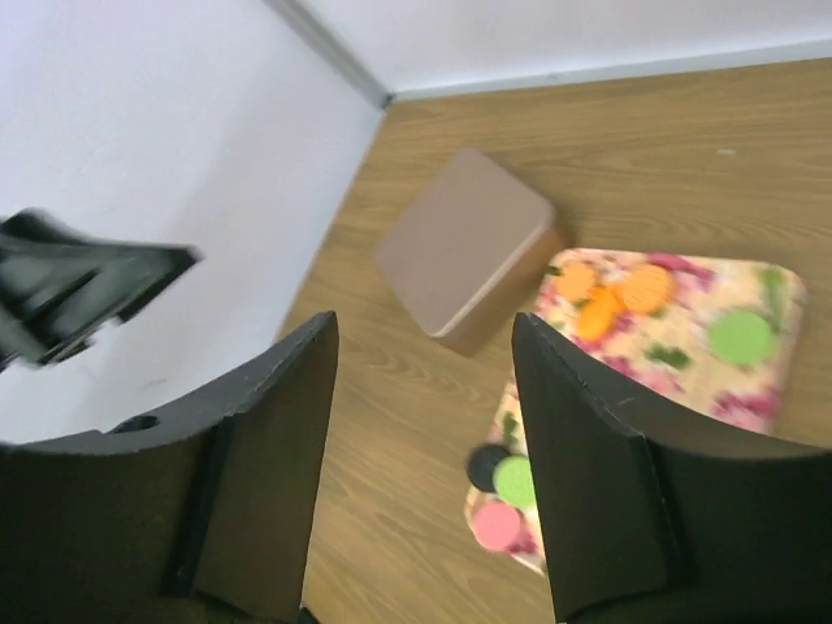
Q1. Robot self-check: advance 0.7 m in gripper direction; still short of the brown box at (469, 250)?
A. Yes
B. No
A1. B

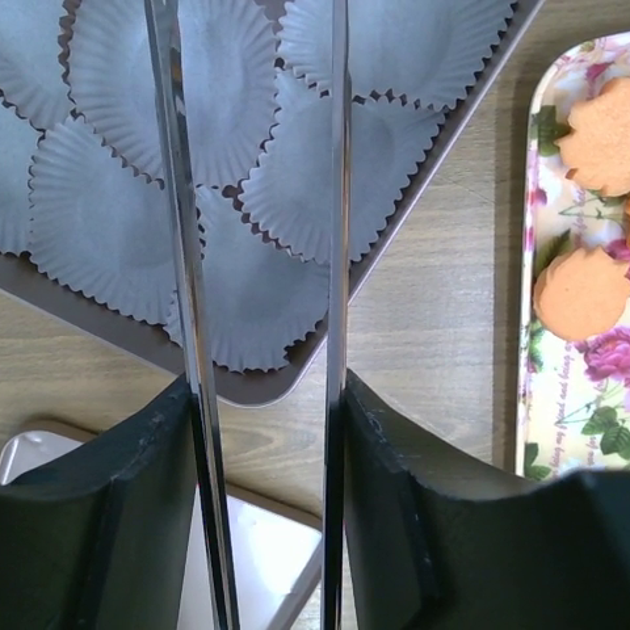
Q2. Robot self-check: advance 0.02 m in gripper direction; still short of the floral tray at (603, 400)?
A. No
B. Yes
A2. B

